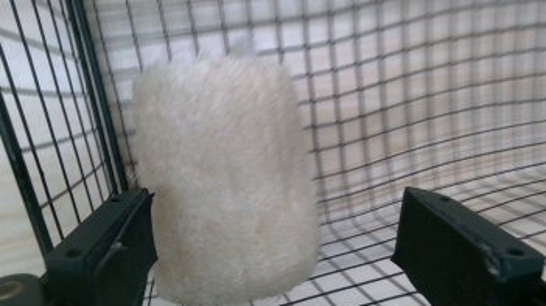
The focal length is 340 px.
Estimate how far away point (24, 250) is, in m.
0.156
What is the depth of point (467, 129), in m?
0.185
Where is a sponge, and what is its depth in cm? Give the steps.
Location: (221, 149)
Opposite edges: (205, 59), (245, 299)
Apparent size = √((245 − 205)² + (299 − 59)²) = 243 px
True size ≈ 7.4 cm
Depth = focal length × true size ÷ apparent size = 340 × 7.4 ÷ 243 = 10.4 cm
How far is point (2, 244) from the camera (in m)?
0.154
